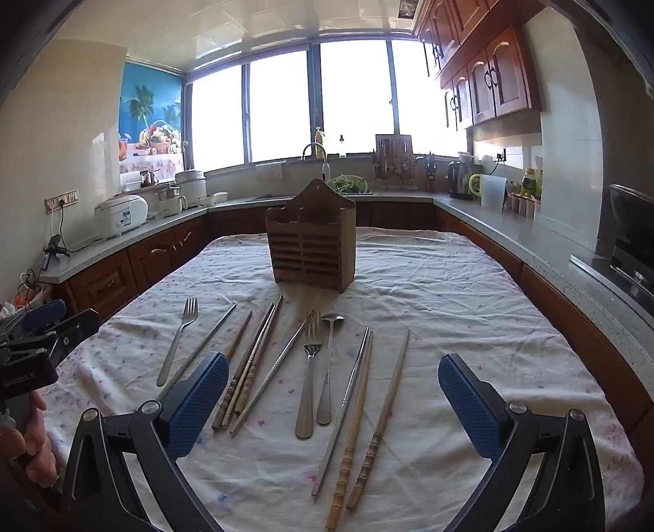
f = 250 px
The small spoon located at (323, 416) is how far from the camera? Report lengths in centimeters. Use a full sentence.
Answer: The photo places the small spoon located at (323, 416) at a depth of 20 centimetres.
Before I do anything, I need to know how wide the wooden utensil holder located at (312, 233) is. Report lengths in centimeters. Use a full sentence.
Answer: To fit around the wooden utensil holder located at (312, 233), the fingers should spread 16 centimetres.
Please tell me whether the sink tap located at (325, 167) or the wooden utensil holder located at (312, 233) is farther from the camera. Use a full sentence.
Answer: When the sink tap located at (325, 167) and the wooden utensil holder located at (312, 233) are compared by camera distance, the farther is the sink tap.
